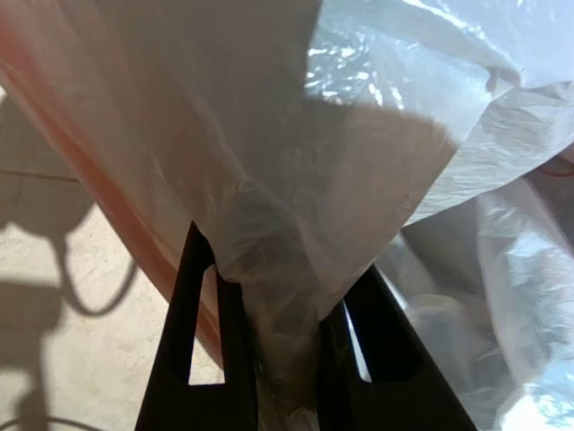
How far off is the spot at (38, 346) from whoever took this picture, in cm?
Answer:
46.0 cm
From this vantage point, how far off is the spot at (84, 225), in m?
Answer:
0.440 m
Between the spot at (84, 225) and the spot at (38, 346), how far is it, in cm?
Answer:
12.1 cm
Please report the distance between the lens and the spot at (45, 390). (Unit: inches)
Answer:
18.7 in
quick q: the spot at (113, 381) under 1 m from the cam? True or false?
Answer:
True
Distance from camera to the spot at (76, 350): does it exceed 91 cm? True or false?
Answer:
False
